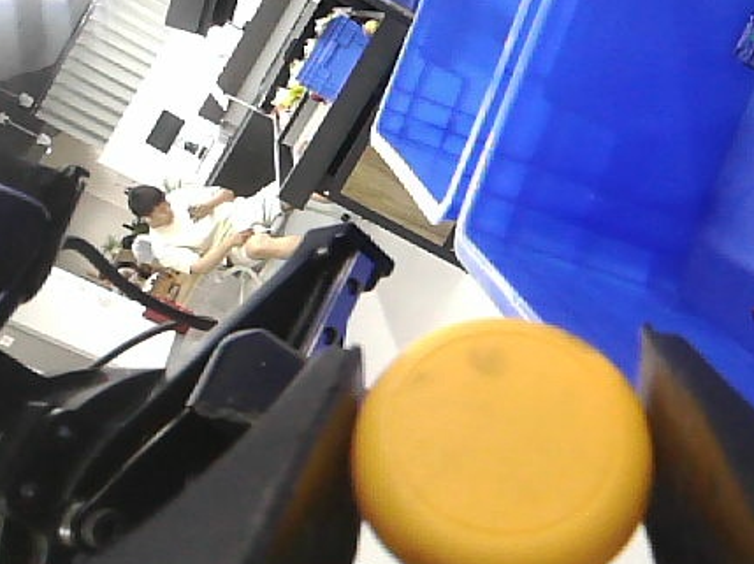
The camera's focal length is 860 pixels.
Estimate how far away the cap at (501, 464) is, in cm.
9.8
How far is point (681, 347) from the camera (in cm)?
10.9
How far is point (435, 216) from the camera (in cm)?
62.7
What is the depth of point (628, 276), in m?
0.582
